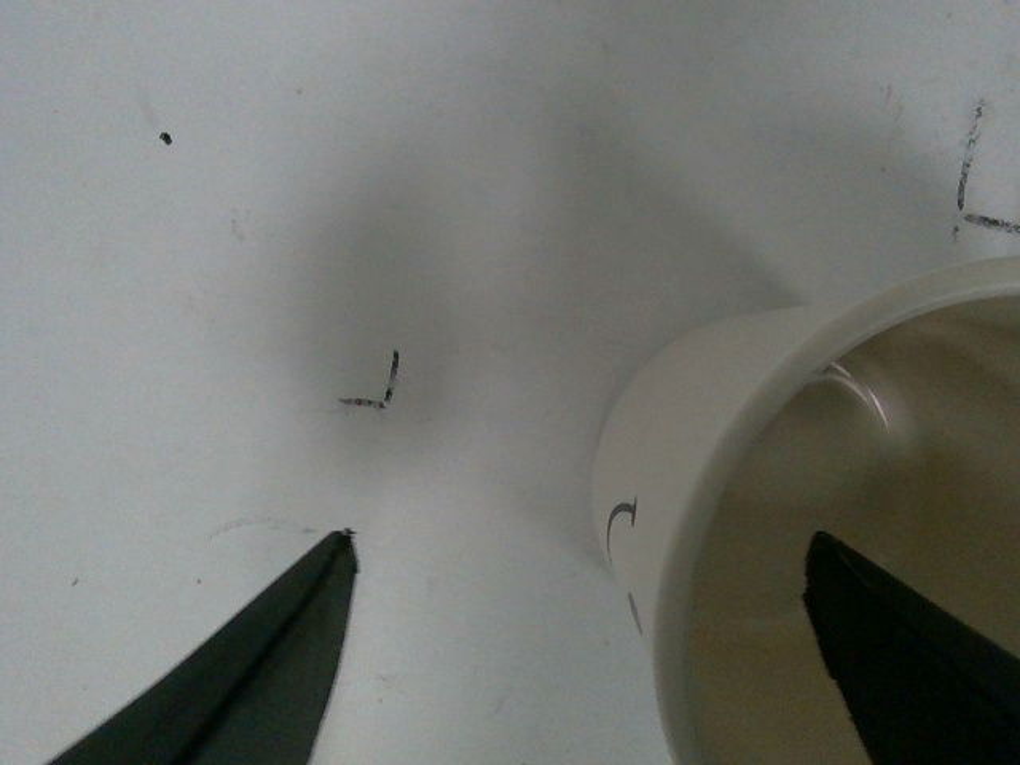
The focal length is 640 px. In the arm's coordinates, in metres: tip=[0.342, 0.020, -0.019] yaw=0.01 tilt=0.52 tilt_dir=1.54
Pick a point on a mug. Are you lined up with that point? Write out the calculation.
Mug: at (702, 480)
Spot straight below the gripper: (536, 476)
Error right in the image ≈ 0.015 m
Error up in the image ≈ 0.010 m
Image right, in the arm's axes = (cos(yaw), sin(yaw)) = (cos(0.01), sin(0.01)) = (1.000, 0.010)
Image up, in the arm's axes = (-sin(yaw), cos(yaw)) = (-0.010, 1.000)
Move = error right · image right + error up · image up = 0.015 · (1.000, 0.010) + 0.010 · (-0.010, 1.000) = (0.015, 0.010) m
Target = tip + move = (0.342, 0.020) + (0.015, 0.010) = (0.357, 0.030) m
Distance to move = √(0.015² + 0.010²) = 0.018 m
Lined up (within 0.02 m)? 0.018 < 0.02, so yes
